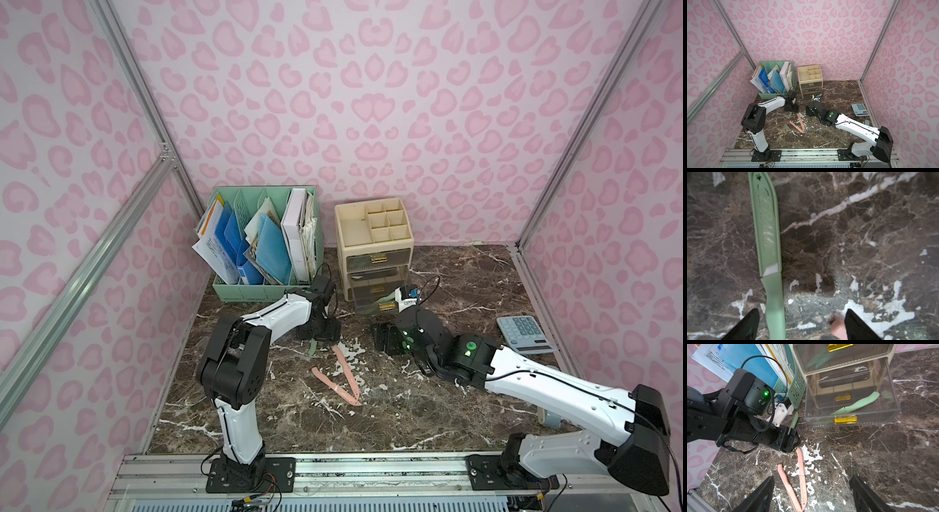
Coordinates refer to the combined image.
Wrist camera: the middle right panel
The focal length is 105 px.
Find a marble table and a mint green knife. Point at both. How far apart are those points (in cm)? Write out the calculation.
Marble table: at (874, 234), depth ≈ 9.5 cm
Mint green knife: at (768, 234), depth ≈ 8.6 cm
Offset across the image ≈ 9.3 cm
Depth offset = 9.5 − 8.6 = 0.9 cm
Distance = √(offset across the image² + depth offset²) = √(9.3² + 0.9²) = 9.3 cm
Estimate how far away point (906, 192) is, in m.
0.09
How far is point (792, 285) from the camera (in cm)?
10.4
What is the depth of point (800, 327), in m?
0.12
